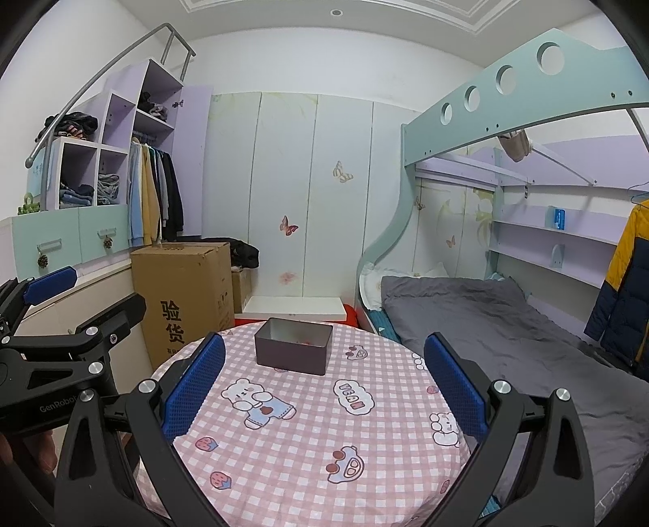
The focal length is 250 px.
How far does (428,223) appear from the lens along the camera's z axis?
5.528 ft

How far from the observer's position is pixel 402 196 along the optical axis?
63.57 inches

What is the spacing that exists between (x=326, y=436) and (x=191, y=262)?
0.880m

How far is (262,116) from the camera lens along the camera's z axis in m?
1.456

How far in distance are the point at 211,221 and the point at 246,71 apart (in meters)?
1.161

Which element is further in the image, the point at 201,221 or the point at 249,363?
the point at 201,221

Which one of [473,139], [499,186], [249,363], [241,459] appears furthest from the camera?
[499,186]

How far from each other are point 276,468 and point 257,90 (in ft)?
6.365

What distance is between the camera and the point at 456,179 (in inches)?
63.16

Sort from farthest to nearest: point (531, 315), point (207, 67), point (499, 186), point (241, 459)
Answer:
point (499, 186), point (207, 67), point (531, 315), point (241, 459)

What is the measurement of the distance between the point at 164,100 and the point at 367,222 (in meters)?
1.769

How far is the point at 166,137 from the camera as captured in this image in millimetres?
1331

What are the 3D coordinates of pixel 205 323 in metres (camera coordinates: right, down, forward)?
(-0.527, 0.263, 1.004)

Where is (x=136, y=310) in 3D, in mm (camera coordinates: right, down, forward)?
(-107, 26, 113)

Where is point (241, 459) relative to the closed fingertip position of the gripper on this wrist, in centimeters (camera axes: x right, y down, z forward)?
(-10.8, 21.6, 11.0)

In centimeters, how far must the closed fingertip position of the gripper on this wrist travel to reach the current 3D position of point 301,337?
42.7

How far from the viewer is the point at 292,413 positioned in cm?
34.0

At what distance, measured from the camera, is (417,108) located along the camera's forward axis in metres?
1.520

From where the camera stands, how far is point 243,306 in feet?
4.733

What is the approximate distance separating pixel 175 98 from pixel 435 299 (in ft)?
7.248

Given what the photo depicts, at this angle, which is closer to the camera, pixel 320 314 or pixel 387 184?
pixel 320 314

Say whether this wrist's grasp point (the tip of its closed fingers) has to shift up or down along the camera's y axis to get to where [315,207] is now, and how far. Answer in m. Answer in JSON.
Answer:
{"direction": "up", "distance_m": 0.412}

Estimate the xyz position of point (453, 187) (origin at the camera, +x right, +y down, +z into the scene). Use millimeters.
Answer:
(964, -577, 1632)

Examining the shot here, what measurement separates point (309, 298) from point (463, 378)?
5.436 feet

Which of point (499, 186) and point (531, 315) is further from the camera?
point (499, 186)

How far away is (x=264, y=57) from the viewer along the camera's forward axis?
1.348 m

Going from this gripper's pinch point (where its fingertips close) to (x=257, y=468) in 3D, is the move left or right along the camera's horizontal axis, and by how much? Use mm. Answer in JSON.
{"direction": "left", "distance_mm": 84}
